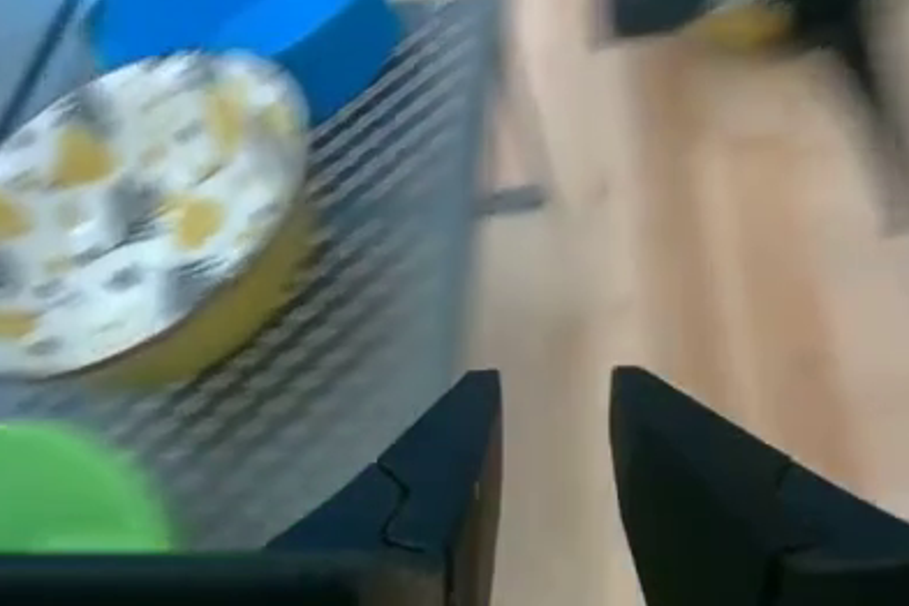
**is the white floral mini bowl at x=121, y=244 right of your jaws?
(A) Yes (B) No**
B

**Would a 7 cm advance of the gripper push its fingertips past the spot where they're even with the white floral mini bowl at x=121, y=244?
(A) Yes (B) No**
B

